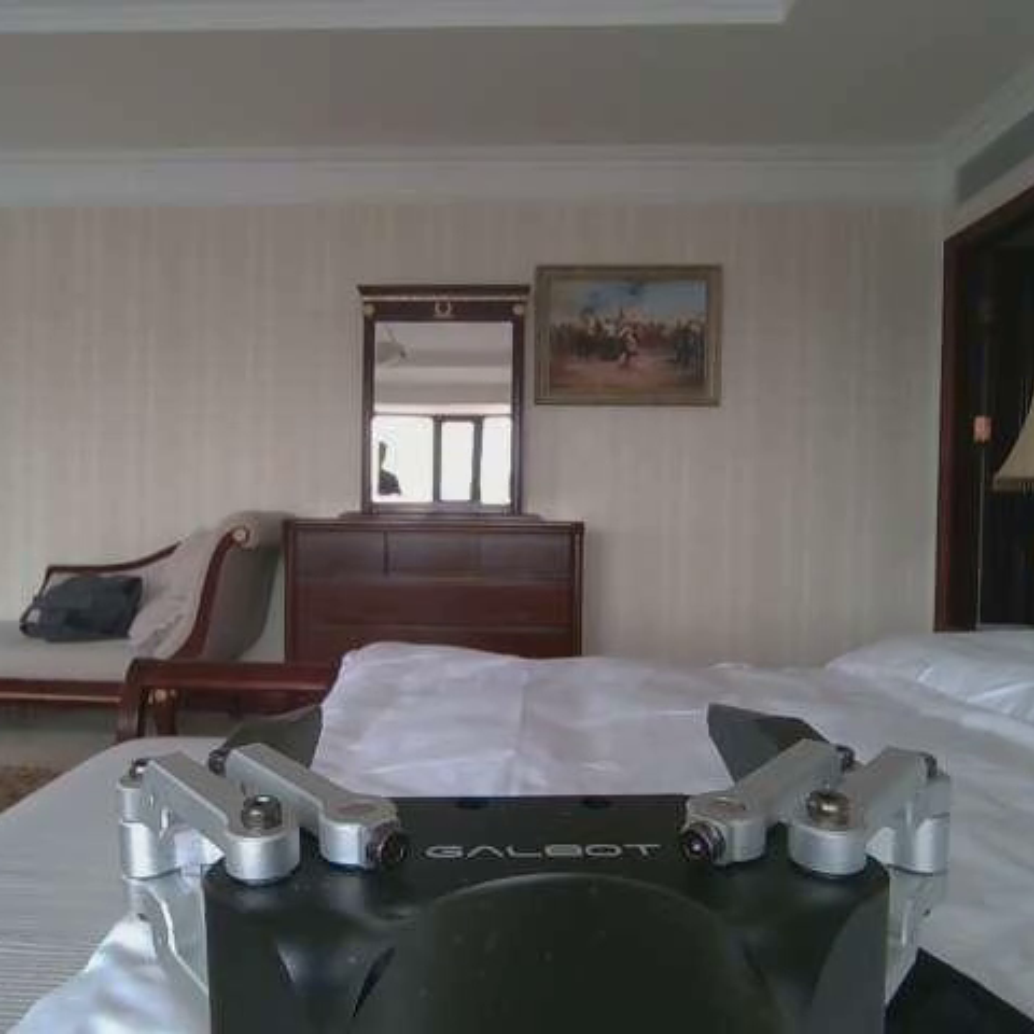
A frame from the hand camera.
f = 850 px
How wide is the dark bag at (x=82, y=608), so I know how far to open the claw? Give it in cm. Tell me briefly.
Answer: The width across the dark bag at (x=82, y=608) works out to 25.1 cm.
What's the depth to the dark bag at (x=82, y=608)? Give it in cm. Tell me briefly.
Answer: The range from the camera to the dark bag at (x=82, y=608) is 323.4 cm.
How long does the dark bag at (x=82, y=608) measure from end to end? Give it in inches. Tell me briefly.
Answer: The estimate for the length of the dark bag at (x=82, y=608) is 17.4 in.
